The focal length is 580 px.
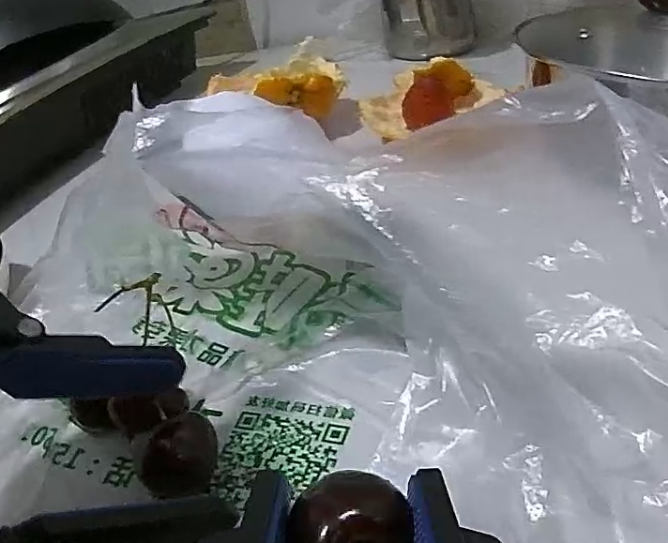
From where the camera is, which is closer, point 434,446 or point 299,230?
point 434,446

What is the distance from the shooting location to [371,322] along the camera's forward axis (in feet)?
0.710

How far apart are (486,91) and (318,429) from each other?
24.8 centimetres

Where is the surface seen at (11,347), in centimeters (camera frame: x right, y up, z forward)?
(-9.0, -1.9, 14.2)

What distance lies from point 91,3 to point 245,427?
0.586 m

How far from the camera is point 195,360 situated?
0.749 feet

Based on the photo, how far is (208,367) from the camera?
0.224m

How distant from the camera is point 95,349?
0.155 m

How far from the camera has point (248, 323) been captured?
238mm

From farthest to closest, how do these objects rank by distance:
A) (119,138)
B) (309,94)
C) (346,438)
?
(309,94), (119,138), (346,438)

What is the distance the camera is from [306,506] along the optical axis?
0.108 metres

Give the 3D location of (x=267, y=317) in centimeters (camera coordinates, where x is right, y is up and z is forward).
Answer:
(-2.7, -1.9, 23.4)

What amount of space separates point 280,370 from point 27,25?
530 millimetres

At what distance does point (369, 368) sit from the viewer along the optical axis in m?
0.204

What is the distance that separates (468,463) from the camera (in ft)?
0.496

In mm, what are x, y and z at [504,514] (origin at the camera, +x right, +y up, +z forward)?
(44, -62, 135)

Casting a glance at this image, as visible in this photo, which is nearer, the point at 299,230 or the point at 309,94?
the point at 299,230

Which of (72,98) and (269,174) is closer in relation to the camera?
(269,174)

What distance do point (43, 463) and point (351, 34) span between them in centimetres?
48.9

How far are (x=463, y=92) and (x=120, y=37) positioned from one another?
34.2 centimetres

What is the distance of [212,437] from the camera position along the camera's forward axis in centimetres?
17.2

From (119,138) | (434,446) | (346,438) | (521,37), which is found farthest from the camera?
(521,37)
